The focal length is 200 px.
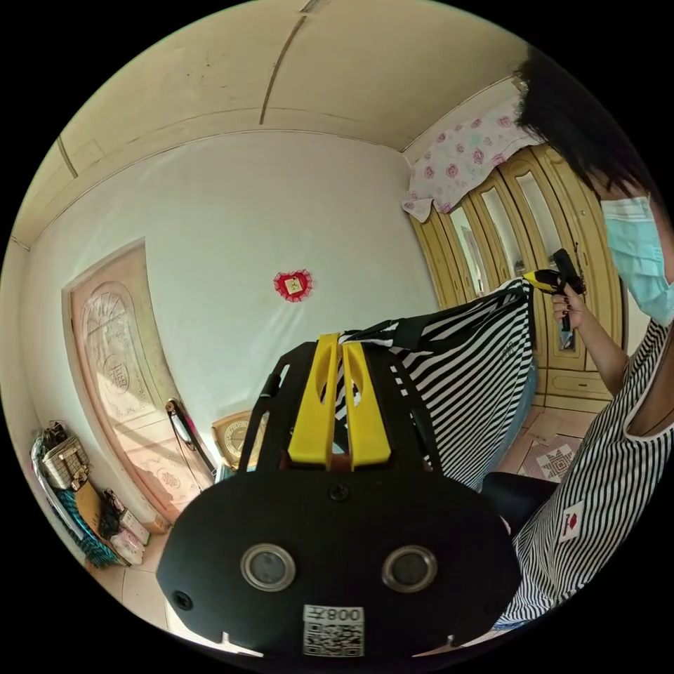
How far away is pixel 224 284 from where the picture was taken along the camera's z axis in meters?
1.306

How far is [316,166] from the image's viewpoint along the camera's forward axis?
153.5cm

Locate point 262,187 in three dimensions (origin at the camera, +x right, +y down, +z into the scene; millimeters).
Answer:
(-686, -1361, 1341)

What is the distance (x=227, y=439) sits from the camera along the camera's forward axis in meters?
1.249

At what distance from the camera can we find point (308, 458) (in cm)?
6.1

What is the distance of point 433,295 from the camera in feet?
7.577

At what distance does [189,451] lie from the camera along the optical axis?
1128 mm

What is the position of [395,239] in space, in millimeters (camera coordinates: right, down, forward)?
(628, -1173, 2009)

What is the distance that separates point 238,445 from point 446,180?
3106 mm

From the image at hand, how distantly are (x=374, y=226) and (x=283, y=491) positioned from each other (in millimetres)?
2263

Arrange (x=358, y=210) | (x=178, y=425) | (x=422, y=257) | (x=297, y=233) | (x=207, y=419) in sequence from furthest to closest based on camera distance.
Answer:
(x=422, y=257) → (x=358, y=210) → (x=297, y=233) → (x=207, y=419) → (x=178, y=425)

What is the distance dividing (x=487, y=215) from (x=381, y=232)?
111.7 cm

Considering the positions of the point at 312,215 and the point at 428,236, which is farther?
the point at 428,236

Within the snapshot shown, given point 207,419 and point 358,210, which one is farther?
point 358,210

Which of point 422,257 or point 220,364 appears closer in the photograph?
point 220,364

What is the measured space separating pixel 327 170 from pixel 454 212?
4.557ft

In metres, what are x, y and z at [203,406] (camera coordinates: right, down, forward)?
(-1.040, 0.483, 1.253)

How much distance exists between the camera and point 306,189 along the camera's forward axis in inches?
59.80

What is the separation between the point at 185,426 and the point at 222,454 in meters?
0.346

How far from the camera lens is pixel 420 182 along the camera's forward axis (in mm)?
1701

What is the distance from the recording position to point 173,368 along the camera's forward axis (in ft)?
3.766

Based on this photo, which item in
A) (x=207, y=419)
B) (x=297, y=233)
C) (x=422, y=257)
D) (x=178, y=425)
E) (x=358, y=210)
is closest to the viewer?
(x=178, y=425)

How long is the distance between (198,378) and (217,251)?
97.5cm
